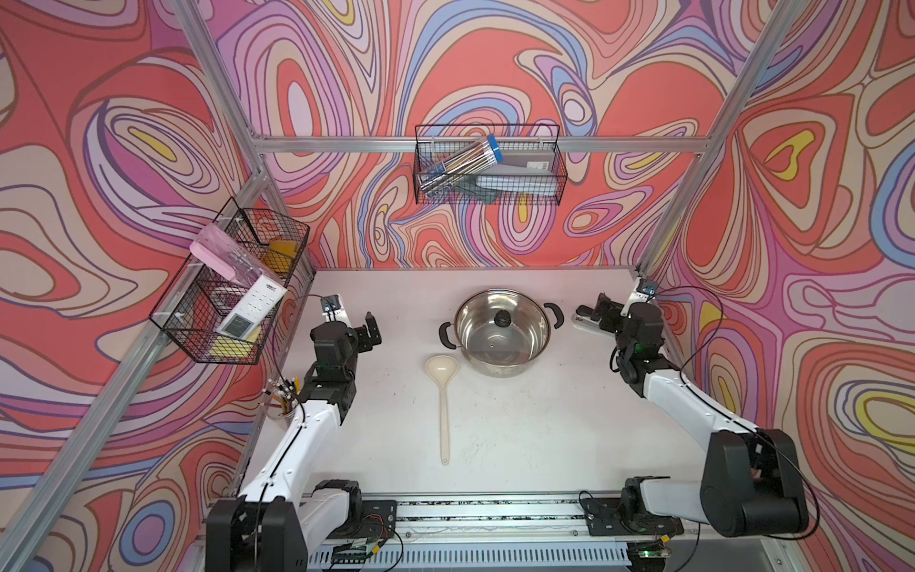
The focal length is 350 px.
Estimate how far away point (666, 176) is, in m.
1.002
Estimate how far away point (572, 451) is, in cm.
83.8
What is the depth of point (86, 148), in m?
0.522
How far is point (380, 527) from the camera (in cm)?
73.2
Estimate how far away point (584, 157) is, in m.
0.969
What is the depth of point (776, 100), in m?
0.743
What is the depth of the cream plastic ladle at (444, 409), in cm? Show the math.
Actual size: about 26.9 cm
Edges: (444, 353), (444, 465)
Size in the image = 465 - 353 = 112 px
Depth = focal length * actual size / size in the image = 350 * 26.9 / 112 = 84.1 cm
